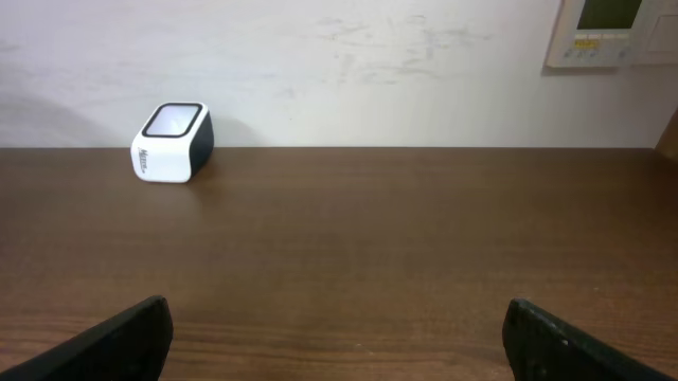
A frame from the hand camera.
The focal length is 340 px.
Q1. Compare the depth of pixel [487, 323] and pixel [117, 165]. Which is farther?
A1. pixel [117, 165]

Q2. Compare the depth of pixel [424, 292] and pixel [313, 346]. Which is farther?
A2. pixel [424, 292]

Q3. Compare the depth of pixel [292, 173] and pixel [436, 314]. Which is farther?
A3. pixel [292, 173]

